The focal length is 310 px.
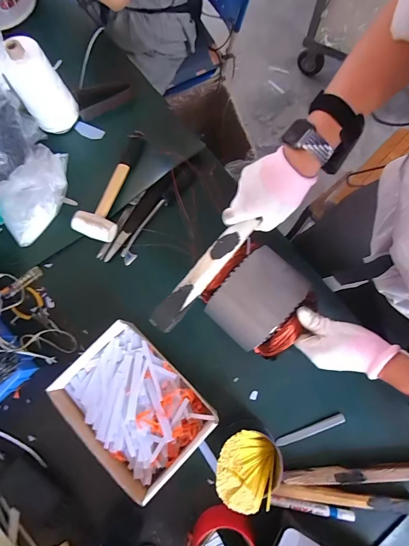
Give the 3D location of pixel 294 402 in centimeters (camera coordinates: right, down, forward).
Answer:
(16.7, 24.1, 57.9)

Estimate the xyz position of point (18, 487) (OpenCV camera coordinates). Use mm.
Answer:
(-337, 387, 563)

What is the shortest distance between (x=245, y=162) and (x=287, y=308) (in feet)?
2.276

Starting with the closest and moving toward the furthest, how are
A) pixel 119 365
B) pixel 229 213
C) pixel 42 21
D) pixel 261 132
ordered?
pixel 229 213 < pixel 119 365 < pixel 42 21 < pixel 261 132

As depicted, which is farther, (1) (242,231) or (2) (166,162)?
(2) (166,162)

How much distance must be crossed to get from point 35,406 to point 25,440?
57 mm

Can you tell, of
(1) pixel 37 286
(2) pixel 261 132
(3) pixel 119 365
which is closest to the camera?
(3) pixel 119 365

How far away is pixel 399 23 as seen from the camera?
32.6 centimetres

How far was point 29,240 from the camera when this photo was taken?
65.1 centimetres

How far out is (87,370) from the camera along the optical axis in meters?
0.564

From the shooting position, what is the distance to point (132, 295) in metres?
0.639

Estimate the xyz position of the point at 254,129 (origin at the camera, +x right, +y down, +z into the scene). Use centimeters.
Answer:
(25.8, -74.0, 160.5)

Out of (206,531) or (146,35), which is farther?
(146,35)

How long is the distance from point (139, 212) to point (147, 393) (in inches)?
14.14

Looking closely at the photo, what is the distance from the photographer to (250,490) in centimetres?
46.1

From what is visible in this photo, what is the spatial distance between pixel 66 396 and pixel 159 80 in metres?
1.056

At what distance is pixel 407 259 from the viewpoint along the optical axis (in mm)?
368

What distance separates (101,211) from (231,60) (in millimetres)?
854

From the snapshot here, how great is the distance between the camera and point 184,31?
101.8 cm

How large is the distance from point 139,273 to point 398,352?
0.465 meters

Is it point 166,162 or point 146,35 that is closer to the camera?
point 166,162

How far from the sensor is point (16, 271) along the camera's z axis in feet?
2.126

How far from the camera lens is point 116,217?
0.657m
